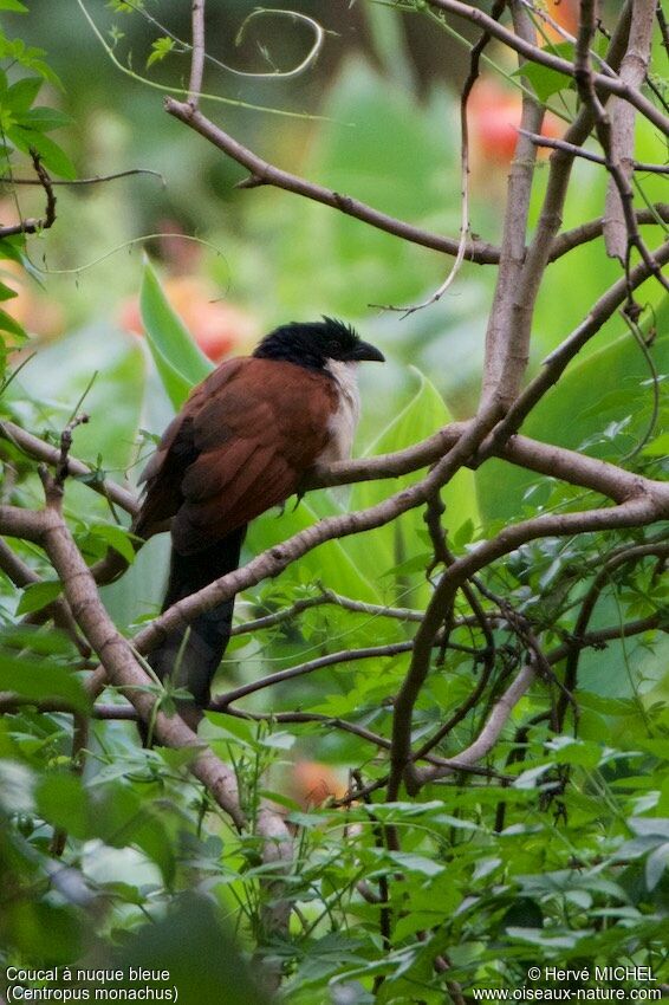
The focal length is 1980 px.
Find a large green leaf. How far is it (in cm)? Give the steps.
Position in the image: (411, 524)
Endpoints: (395, 592), (428, 380)
Span in the image = √((428 - 395)² + (592 - 380)²) = 215 px
Actual span ≈ 25.9 cm
Depth = focal length · actual span / span in the image = 1980 · 25.9 / 215 = 238.5 cm
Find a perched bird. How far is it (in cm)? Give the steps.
Position in the image: (245, 471)
Endpoints: (153, 666), (316, 322)
Span in the image = √((316 - 153)² + (666 - 322)²) = 381 px
Actual span ≈ 40.0 cm
Depth = focal length · actual span / span in the image = 1980 · 40.0 / 381 = 207.9 cm
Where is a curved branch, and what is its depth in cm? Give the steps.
Position in the image: (318, 190)
Endpoints: (164, 105), (495, 261)
Span in the image = √((495 - 164)² + (261 - 105)²) = 366 px
Actual span ≈ 31.4 cm
Depth = focal length · actual span / span in the image = 1980 · 31.4 / 366 = 169.9 cm
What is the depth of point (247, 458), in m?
2.063
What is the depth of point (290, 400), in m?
2.154
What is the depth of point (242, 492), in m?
2.044
